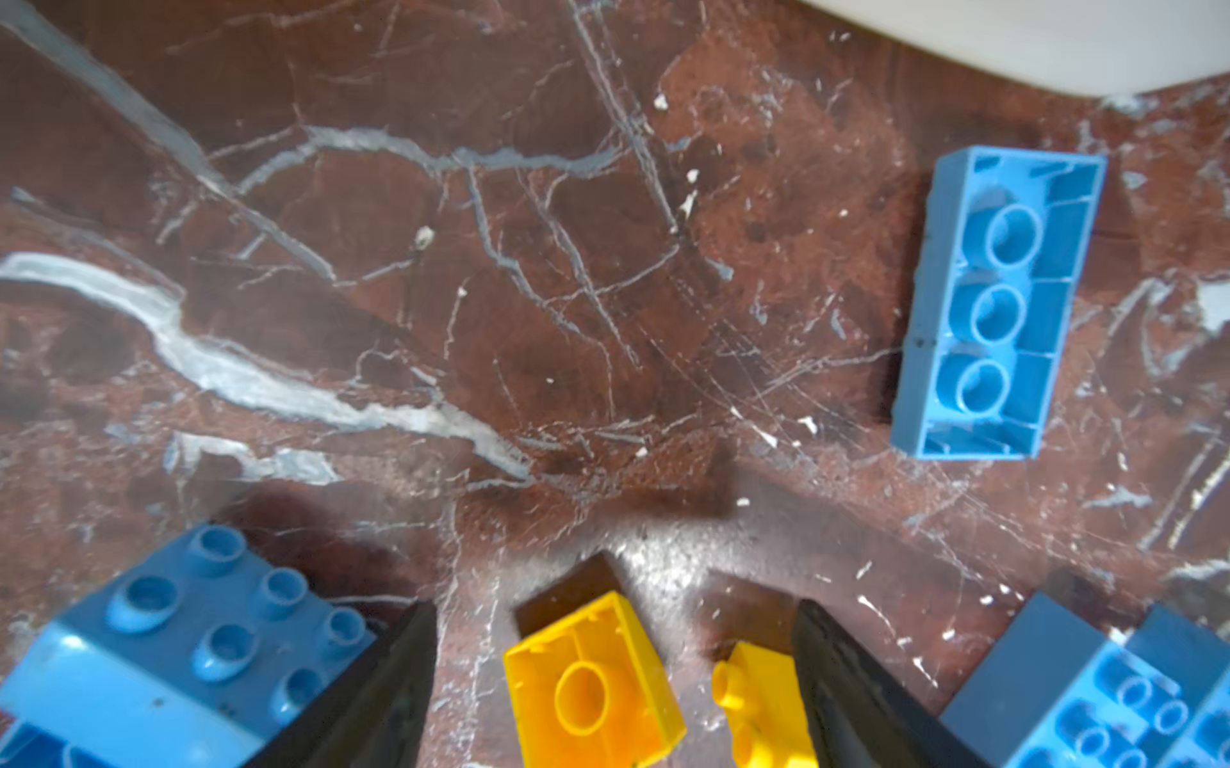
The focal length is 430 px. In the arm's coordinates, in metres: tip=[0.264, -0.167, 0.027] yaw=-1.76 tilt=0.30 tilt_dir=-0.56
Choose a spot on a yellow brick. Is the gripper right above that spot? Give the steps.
Yellow brick: pixel (593, 679)
Where the gripper would land: (603, 594)
Gap right in the image ≈ -0.004 m
Gap up in the image ≈ -0.017 m
Image right, in the arm's axes = (cos(yaw), sin(yaw)) = (cos(-1.76), sin(-1.76)) = (-0.188, -0.982)
Image up, in the arm's axes = (-sin(yaw), cos(yaw)) = (0.982, -0.188)
Move = gap right × image right + gap up × image up = -0.004 × (-0.188, -0.982) + (-0.017) × (0.982, -0.188) = (-0.016, 0.007) m
Target = tip + move = (0.264, -0.167) + (-0.016, 0.007) = (0.248, -0.160) m
Length of the move = √((-0.016)² + 0.007²) = 0.017 m
Lined up (within 0.02 m)? 0.017 < 0.02, so yes
